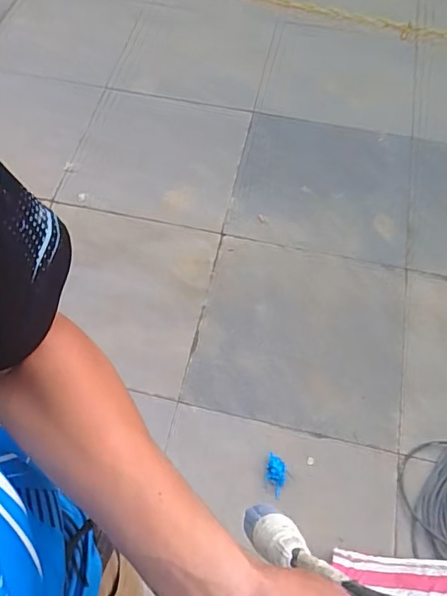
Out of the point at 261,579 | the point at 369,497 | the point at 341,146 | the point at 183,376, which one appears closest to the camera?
the point at 261,579

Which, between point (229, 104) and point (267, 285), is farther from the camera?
point (229, 104)

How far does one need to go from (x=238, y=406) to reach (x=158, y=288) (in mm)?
421

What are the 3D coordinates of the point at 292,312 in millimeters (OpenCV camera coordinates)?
(199, 43, 1504)

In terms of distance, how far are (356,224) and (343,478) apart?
76.1 cm

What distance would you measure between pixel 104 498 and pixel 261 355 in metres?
1.14

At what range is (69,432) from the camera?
32.2 cm

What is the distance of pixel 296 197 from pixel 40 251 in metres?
1.44

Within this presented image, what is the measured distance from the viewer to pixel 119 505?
0.31 m

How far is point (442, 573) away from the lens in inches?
41.30

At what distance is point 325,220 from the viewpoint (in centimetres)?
163.3

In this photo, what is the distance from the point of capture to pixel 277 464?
4.159 feet

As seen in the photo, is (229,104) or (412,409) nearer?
(412,409)

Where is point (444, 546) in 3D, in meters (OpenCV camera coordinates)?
(0.502, 0.569, 1.189)

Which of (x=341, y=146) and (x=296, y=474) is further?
(x=341, y=146)

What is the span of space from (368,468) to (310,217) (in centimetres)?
76.7

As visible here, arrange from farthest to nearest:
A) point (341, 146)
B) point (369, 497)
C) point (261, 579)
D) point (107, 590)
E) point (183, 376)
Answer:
1. point (341, 146)
2. point (183, 376)
3. point (369, 497)
4. point (107, 590)
5. point (261, 579)

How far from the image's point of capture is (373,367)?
1.41 m

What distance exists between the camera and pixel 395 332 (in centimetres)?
145.0

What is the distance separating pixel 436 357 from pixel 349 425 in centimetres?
30.7

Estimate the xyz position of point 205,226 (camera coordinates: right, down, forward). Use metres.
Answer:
(-0.060, -0.227, 1.631)

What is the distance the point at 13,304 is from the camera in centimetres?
28.4

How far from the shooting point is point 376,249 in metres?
1.56
